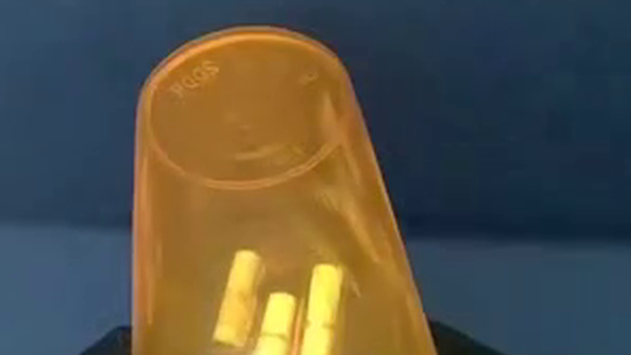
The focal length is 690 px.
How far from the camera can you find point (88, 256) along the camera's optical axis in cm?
20.2

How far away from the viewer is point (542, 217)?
0.632 ft

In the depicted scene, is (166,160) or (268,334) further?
(166,160)

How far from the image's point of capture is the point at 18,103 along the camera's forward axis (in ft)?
0.490

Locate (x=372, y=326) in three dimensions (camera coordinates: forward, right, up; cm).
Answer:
(8.2, 0.7, -1.8)

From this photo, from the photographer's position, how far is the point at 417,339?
0.281ft

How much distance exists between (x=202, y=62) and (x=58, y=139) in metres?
0.069

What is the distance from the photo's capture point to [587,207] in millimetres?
187

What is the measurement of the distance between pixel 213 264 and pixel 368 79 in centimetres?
6.6

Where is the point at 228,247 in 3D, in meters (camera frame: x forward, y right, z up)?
(0.087, -0.011, -0.009)

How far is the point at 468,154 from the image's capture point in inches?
6.53

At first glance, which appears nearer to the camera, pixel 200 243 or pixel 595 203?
pixel 200 243

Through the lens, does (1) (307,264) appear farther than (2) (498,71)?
No

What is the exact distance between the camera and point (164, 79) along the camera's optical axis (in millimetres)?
113

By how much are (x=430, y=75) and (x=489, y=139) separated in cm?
2.8

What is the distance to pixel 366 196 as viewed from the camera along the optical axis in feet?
0.322

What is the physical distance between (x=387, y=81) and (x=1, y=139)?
95 millimetres

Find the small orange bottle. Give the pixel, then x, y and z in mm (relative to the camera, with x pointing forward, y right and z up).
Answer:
(279, 241), at (87, -5, -8)
